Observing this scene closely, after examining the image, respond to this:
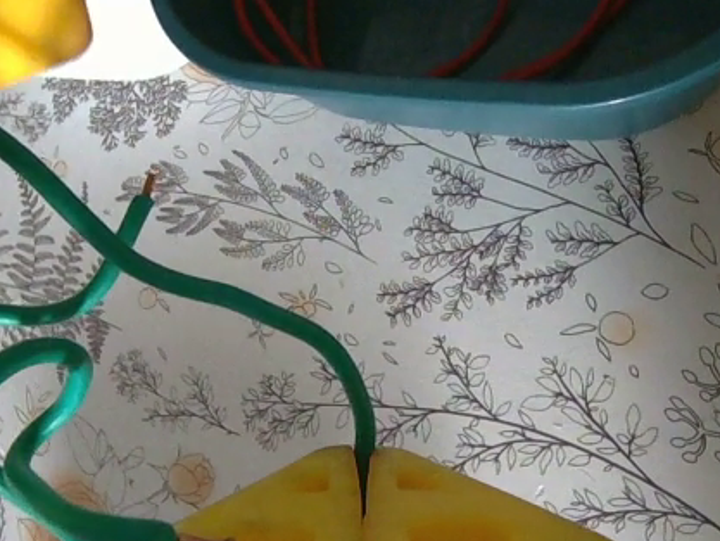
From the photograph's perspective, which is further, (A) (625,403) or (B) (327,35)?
(B) (327,35)

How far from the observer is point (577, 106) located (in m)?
0.13

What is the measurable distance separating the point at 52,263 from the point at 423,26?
6.75 inches

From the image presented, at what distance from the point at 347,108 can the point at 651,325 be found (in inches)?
3.90

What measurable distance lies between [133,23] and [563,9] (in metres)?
0.13

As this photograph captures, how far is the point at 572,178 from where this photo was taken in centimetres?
19.0

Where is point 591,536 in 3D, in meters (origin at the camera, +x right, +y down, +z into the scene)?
(0.023, 0.027, 0.069)

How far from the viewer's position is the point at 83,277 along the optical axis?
26.0 centimetres

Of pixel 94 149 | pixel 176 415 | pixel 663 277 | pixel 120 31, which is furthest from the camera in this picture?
pixel 94 149

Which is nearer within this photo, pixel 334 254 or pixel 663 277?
pixel 663 277

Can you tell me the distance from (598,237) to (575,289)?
16mm

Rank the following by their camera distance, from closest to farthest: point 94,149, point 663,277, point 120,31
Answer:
1. point 663,277
2. point 120,31
3. point 94,149

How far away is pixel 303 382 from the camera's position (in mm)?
217

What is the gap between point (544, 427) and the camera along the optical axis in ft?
0.61

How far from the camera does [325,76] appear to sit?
149 mm

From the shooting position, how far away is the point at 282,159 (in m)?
0.23

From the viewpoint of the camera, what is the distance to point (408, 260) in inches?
8.15

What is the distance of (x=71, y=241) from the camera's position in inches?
10.42

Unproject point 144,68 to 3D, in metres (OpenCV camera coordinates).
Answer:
(-0.077, -0.073, 0.237)

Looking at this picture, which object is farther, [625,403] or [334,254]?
[334,254]

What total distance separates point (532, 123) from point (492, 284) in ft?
0.16

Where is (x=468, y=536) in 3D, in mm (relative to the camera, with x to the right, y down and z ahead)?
(12, 28, 74)

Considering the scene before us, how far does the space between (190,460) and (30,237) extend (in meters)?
0.12
